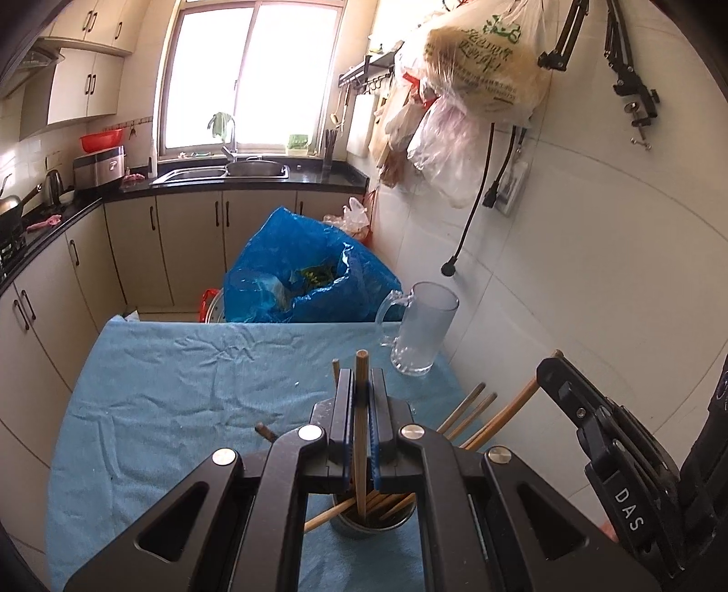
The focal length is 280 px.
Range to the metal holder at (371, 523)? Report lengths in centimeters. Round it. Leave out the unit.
20
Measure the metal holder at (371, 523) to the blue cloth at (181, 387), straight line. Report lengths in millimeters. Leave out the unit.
339
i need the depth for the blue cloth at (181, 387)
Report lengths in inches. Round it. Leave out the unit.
14
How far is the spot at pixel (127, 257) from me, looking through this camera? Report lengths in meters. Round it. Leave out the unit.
1.14
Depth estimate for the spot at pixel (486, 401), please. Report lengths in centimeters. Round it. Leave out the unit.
21
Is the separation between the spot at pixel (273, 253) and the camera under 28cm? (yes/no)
No.
